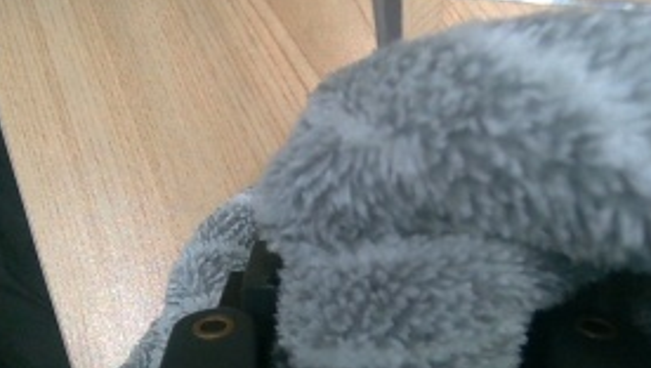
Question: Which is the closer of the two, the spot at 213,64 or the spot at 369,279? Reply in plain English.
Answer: The spot at 369,279 is the nearer one.

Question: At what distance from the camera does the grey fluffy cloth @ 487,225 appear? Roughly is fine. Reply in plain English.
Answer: I'd say 69 mm.

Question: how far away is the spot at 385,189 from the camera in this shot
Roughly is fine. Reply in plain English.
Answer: Around 72 mm.

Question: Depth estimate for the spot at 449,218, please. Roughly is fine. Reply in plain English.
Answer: Somewhere near 70 mm.

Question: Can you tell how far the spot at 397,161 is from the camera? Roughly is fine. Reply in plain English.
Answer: 72 mm, roughly.

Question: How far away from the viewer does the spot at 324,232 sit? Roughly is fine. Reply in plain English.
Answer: I'd estimate 76 mm.

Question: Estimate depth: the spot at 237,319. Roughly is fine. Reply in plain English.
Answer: About 73 mm from the camera.

